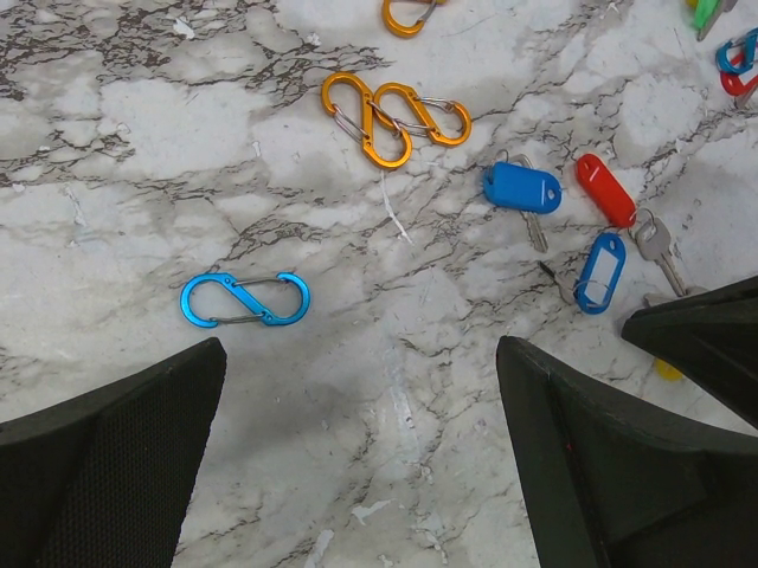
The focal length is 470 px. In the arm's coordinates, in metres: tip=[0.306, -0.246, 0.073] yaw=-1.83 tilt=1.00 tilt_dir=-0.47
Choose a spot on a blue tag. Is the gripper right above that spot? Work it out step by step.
Blue tag: pixel (519, 188)
Spot straight below the gripper: (324, 344)
Gap right in the picture ≈ 0.097 m
Gap up in the picture ≈ 0.078 m
Picture right, in the arm's axes = (cos(yaw), sin(yaw)) = (cos(-1.83), sin(-1.83)) = (-0.256, -0.967)
Picture up, in the arm's axes = (-sin(yaw), cos(yaw)) = (0.967, -0.256)
Move = gap right × picture right + gap up × picture up = 0.097 × (-0.256, -0.967) + 0.078 × (0.967, -0.256) = (0.051, -0.114) m
New position = tip + move = (0.306, -0.246) + (0.051, -0.114) = (0.357, -0.360) m
Distance to move = √(0.051² + (-0.114)²) = 0.125 m
Lined up (within 0.02 m)? 0.125 ≥ 0.02, so no
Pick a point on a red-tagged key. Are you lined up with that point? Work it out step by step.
Red-tagged key: pixel (596, 178)
Spot straight below the gripper: (324, 344)
Gap right in the picture ≈ 0.148 m
Gap up in the picture ≈ 0.089 m
Picture right, in the arm's axes = (cos(yaw), sin(yaw)) = (cos(-1.83), sin(-1.83)) = (-0.256, -0.967)
Picture up, in the arm's axes = (-sin(yaw), cos(yaw)) = (0.967, -0.256)
Move = gap right × picture right + gap up × picture up = 0.148 × (-0.256, -0.967) + 0.089 × (0.967, -0.256) = (0.048, -0.166) m
New position = tip + move = (0.306, -0.246) + (0.048, -0.166) = (0.354, -0.412) m
Distance to move = √(0.048² + (-0.166)²) = 0.173 m
Lined up (within 0.02 m)? 0.173 ≥ 0.02, so no
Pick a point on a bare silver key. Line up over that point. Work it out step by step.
Bare silver key: pixel (654, 237)
Spot straight below the gripper: (324, 344)
Gap right in the picture ≈ 0.192 m
Gap up in the picture ≈ 0.060 m
Picture right, in the arm's axes = (cos(yaw), sin(yaw)) = (cos(-1.83), sin(-1.83)) = (-0.256, -0.967)
Picture up, in the arm's axes = (-sin(yaw), cos(yaw)) = (0.967, -0.256)
Move = gap right × picture right + gap up × picture up = 0.192 × (-0.256, -0.967) + 0.060 × (0.967, -0.256) = (0.009, -0.201) m
New position = tip + move = (0.306, -0.246) + (0.009, -0.201) = (0.315, -0.447) m
Distance to move = √(0.009² + (-0.201)²) = 0.201 m
Lined up before the move (within 0.02 m)? 0.201 ≥ 0.02, so no
